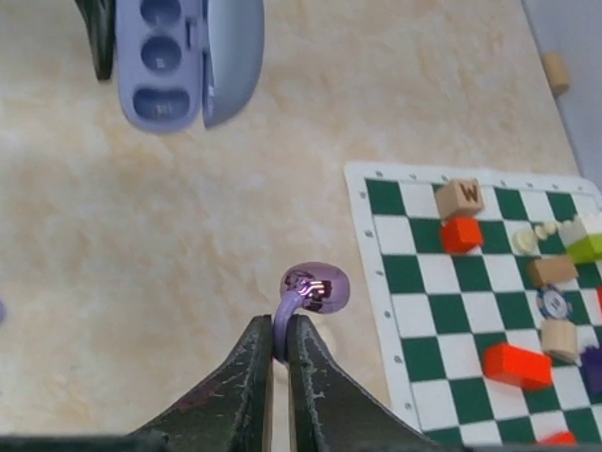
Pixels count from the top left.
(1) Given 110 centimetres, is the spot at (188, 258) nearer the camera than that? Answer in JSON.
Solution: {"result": true}
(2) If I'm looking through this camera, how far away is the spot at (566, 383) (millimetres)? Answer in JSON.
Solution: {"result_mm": 512}
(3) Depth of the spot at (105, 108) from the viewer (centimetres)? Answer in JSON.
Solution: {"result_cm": 45.9}
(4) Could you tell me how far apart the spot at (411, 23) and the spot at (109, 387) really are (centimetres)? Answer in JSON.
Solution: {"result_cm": 50.4}
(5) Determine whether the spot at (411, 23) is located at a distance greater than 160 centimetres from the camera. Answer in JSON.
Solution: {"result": false}
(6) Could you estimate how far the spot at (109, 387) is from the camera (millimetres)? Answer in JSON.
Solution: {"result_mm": 368}
